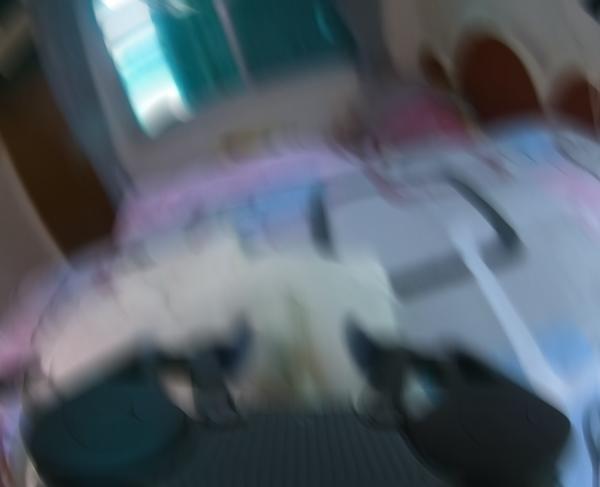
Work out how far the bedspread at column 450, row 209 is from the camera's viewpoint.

321 millimetres

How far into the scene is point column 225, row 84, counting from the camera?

1421 millimetres

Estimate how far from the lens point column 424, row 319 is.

223 millimetres

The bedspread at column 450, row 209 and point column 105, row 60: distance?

2038 millimetres

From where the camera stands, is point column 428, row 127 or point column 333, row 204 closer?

point column 333, row 204

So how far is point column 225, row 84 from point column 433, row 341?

1760 millimetres

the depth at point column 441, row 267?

259 millimetres

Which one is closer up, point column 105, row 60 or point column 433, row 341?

point column 433, row 341

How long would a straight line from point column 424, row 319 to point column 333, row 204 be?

234 millimetres

